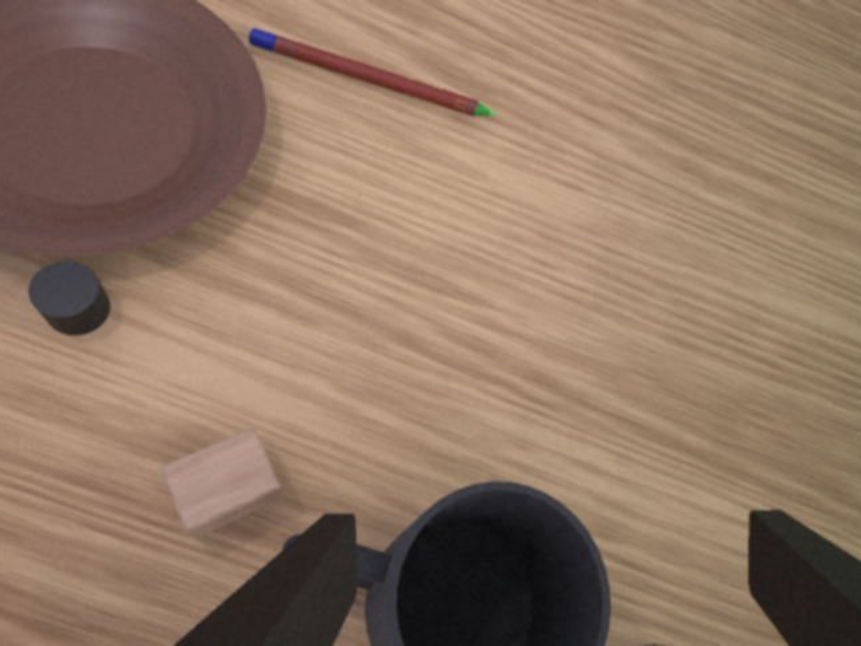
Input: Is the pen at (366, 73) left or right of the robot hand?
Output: left
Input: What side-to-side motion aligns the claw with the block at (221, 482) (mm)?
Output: left 122 millimeters
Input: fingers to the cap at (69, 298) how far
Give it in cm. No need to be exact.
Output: 25 centimeters
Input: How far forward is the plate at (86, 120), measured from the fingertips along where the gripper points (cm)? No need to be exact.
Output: 21 centimeters
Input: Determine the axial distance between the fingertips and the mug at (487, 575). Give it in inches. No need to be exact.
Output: 7 inches
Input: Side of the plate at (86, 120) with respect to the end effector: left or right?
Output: left
